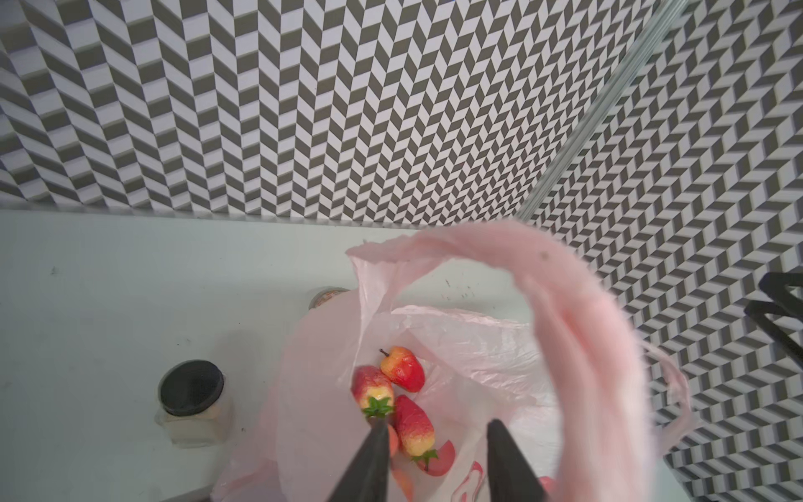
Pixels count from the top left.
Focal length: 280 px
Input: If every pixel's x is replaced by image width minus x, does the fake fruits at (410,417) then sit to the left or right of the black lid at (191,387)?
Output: left
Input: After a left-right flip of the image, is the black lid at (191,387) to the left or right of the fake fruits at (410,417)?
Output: right
